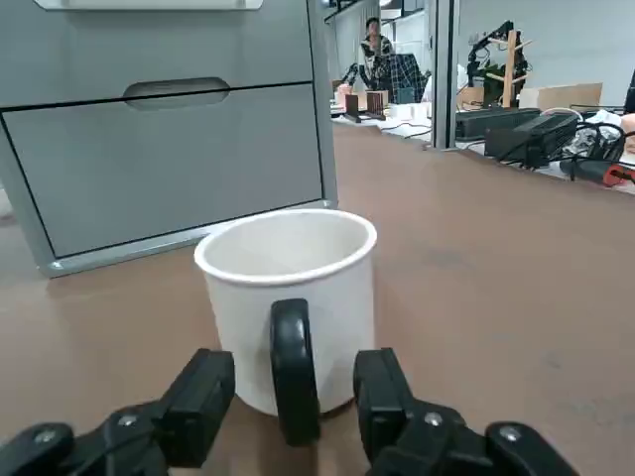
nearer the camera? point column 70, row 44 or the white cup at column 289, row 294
Should be the white cup at column 289, row 294.
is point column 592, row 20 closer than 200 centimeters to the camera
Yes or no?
no
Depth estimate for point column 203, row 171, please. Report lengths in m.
Roughly 0.433 meters from the viewpoint.
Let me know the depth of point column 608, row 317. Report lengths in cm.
It's 25.3 centimeters away.
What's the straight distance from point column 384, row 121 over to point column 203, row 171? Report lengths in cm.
roughly 123.6 centimeters
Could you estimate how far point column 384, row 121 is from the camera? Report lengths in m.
1.536 meters.
